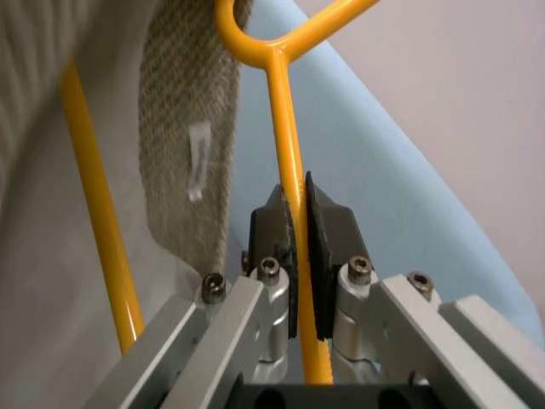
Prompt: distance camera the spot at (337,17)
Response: The camera is 14.5 cm from the spot at (337,17).

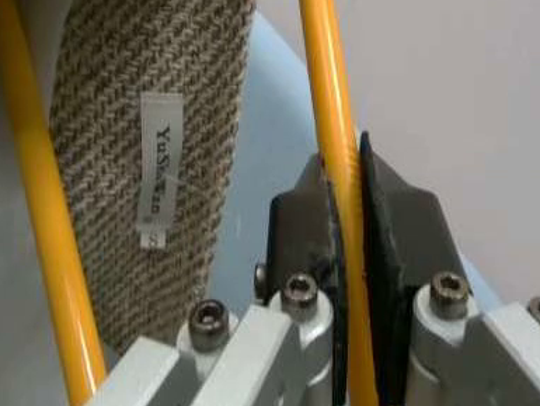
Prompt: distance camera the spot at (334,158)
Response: The camera is 12.9 cm from the spot at (334,158).

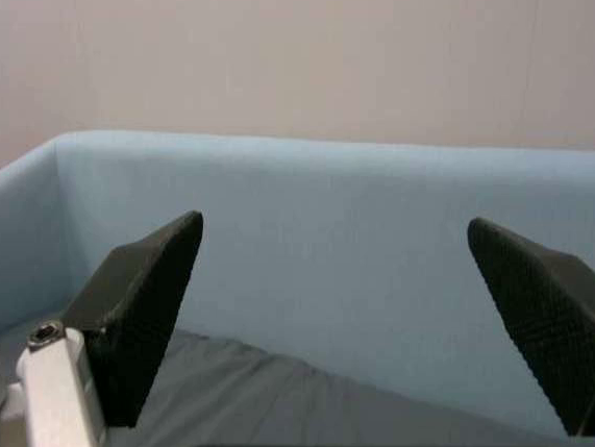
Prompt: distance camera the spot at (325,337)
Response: The camera is 61.0 cm from the spot at (325,337).

